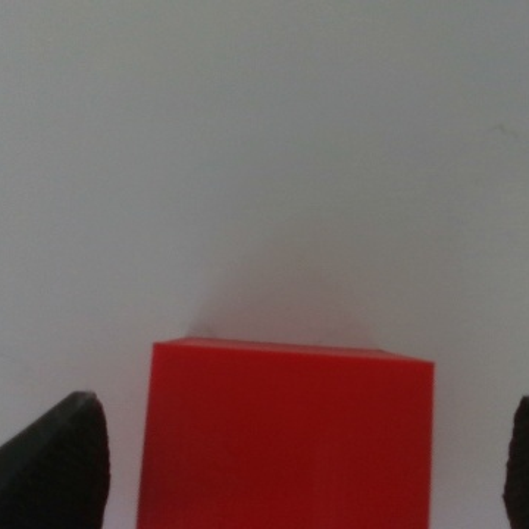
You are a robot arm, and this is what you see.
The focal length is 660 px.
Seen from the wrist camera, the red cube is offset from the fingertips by 4 mm left.
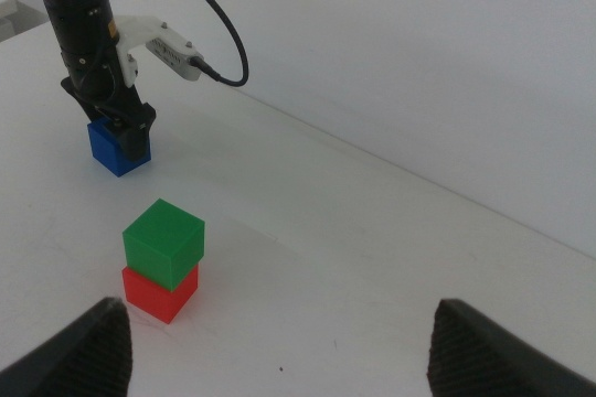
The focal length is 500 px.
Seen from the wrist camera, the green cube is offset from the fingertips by 87 mm left.
